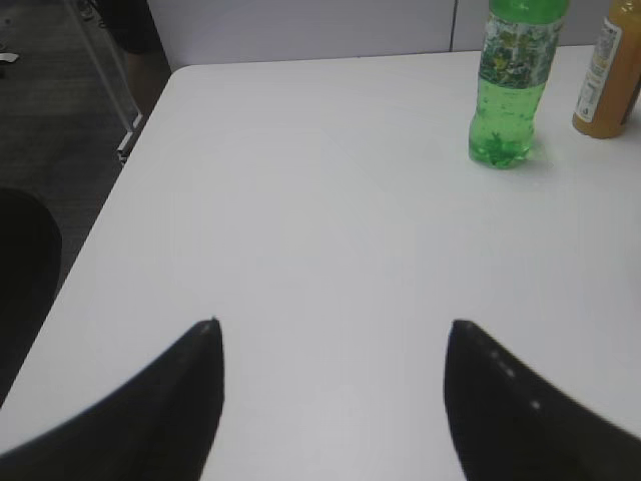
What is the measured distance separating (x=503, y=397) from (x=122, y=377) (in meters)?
0.31

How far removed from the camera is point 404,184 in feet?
1.50

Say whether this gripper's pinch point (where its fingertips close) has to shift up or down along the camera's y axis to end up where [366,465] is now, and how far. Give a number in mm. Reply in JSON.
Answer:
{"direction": "down", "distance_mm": 108}

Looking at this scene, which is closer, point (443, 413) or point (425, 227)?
point (443, 413)

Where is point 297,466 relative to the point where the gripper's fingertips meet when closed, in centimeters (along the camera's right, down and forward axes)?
(-1.7, 10.9, 17.2)

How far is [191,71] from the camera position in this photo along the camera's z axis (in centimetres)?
61.5

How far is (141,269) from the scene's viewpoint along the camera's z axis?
40.0cm

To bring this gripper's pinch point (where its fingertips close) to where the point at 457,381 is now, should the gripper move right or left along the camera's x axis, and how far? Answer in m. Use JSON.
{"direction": "right", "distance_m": 0.027}

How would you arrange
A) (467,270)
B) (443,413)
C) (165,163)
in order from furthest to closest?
(165,163), (467,270), (443,413)

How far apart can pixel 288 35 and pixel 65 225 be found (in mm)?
1073

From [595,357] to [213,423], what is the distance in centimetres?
30.6

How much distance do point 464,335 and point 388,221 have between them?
1.052 feet

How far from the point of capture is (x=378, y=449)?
297 millimetres

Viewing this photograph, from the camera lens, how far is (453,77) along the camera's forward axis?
58.4 centimetres

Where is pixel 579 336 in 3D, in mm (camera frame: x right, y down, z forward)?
(177, 76, 344)

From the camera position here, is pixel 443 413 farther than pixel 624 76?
No

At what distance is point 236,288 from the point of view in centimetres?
38.3

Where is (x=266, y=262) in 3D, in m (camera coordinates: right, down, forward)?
(-0.046, 0.029, 0.400)

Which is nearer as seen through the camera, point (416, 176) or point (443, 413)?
point (443, 413)

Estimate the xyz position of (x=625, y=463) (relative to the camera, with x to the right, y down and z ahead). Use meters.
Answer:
(0.039, 0.031, 0.064)

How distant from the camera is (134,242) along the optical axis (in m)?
0.42

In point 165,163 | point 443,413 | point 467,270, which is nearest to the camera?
point 443,413

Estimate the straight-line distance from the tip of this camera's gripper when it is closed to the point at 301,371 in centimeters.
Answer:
22.3

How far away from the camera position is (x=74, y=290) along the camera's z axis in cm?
38.9

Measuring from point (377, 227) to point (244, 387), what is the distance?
0.564ft

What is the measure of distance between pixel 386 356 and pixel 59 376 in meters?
0.22

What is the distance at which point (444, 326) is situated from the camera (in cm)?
35.3
